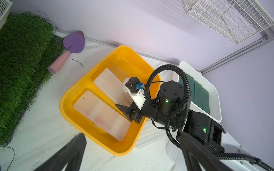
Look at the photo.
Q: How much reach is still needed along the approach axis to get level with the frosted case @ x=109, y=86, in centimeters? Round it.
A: 26 centimeters
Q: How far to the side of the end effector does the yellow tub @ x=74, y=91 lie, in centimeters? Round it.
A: left by 19 centimeters
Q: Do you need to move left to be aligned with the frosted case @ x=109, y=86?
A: yes
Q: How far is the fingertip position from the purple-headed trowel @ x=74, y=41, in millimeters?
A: 447 millimeters
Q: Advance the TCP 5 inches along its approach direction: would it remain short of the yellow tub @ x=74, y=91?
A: yes
